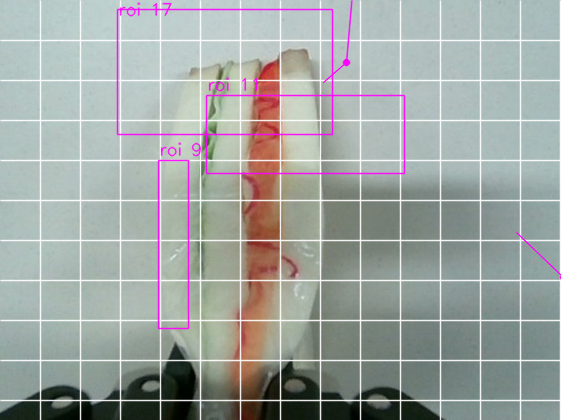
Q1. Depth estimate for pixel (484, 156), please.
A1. About 19.8 cm

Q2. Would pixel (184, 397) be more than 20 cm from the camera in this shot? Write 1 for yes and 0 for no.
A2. 0

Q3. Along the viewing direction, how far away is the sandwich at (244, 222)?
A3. About 13.6 cm

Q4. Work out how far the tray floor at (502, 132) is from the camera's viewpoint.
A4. About 19.6 cm

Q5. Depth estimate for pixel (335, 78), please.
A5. About 19.2 cm

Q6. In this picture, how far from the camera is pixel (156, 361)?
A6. About 21.9 cm

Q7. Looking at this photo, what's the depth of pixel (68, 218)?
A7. About 20.6 cm

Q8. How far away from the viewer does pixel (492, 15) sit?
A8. About 18.7 cm

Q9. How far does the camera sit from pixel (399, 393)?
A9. About 11.4 cm

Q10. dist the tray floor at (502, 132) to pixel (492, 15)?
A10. About 4.5 cm

